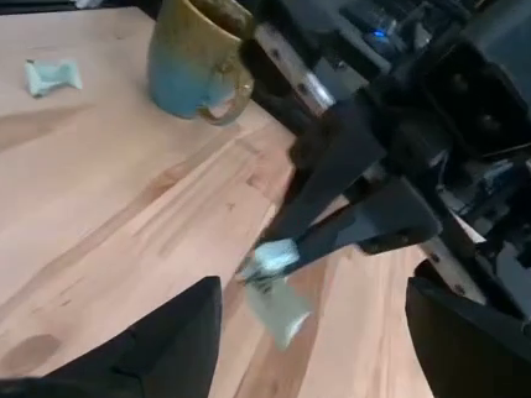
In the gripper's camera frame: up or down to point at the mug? up
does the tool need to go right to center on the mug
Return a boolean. False
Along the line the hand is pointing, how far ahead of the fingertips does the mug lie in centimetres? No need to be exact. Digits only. 31
